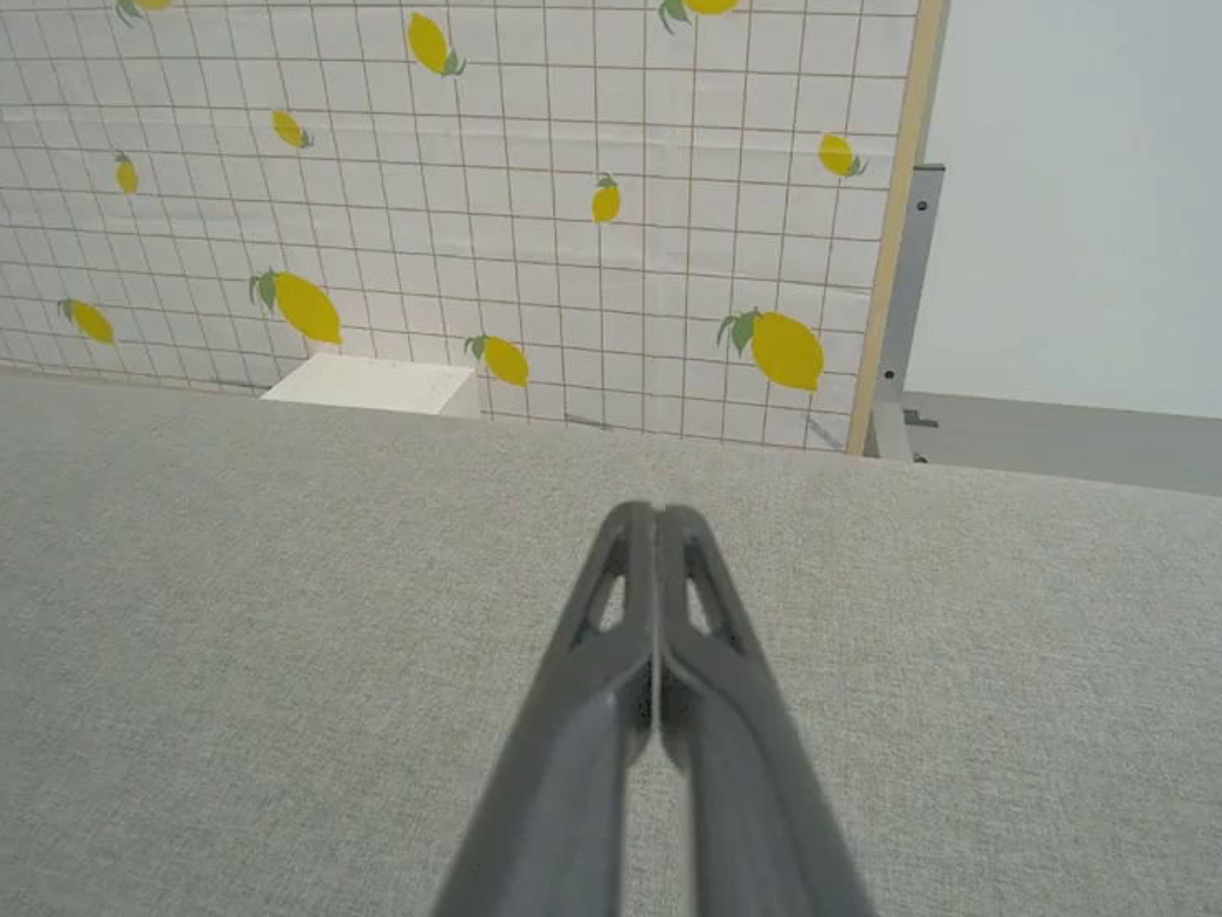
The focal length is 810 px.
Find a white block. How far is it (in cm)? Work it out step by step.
Pixel: (357, 382)
Opposite edges: (288, 375), (477, 393)
Span in pixels = √((477 − 288)² + (393 − 375)²) = 190 px
Physical span ≈ 24.1 cm
Distance = focal length × physical span / span in pixels = 810 × 24.1 / 190 = 102.7 cm
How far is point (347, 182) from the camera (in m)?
0.929
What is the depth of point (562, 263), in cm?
92.2
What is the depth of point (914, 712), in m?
0.275
